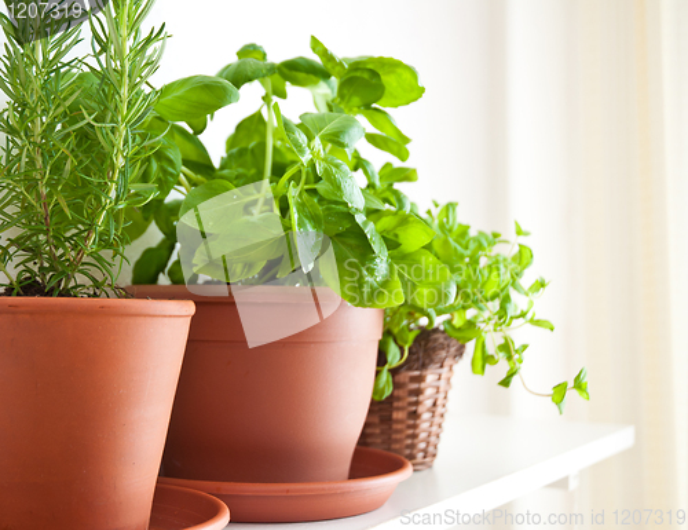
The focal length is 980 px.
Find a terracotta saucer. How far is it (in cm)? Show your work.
Position in the image: (311, 494)
Edge pixels: (160, 481), (410, 475)
Span in the image = √((410 - 160)² + (481 - 475)²) = 250 px
Physical span ≈ 15.6 cm
Depth = focal length · physical span / span in the image = 980 · 15.6 / 250 = 61.2 cm
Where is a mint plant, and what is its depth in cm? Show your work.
Position in the image: (474, 304)
Edge pixels: (427, 214), (562, 412)
Span in the image = √((562 - 427)² + (412 - 214)²) = 240 px
Physical span ≈ 19.1 cm
Depth = focal length · physical span / span in the image = 980 · 19.1 / 240 = 78.0 cm
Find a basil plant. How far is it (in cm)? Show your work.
Position in the image: (296, 172)
Edge pixels: (158, 145), (431, 230)
Span in the image = √((431 - 158)² + (230 - 145)²) = 286 px
Physical span ≈ 18.9 cm
Depth = focal length · physical span / span in the image = 980 · 18.9 / 286 = 64.8 cm
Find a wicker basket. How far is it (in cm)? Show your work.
Position in the image: (412, 415)
Edge pixels: (390, 450), (446, 358)
Span in the image = √((446 - 390)² + (450 - 358)²) = 108 px
Physical span ≈ 8.7 cm
Depth = focal length · physical span / span in the image = 980 · 8.7 / 108 = 78.9 cm
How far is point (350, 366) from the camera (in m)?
0.64
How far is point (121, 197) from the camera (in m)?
0.55
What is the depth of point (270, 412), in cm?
61.7
